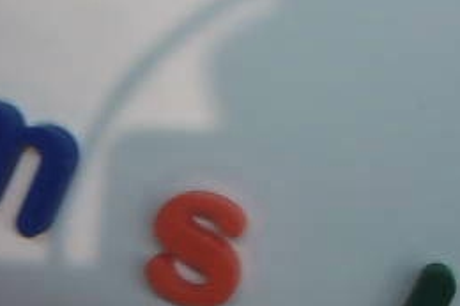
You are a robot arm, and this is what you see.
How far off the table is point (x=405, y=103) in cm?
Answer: About 0.0 cm.
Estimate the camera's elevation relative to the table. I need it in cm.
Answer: About 16.9 cm.
